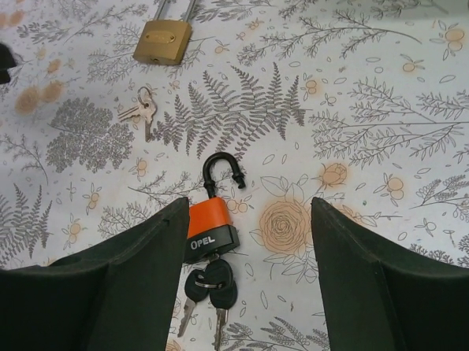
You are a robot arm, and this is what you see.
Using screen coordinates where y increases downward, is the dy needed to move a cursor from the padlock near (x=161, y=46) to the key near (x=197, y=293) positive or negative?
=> positive
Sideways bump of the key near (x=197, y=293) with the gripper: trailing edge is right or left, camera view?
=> right
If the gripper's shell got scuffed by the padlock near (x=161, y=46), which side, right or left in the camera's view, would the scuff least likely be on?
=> right
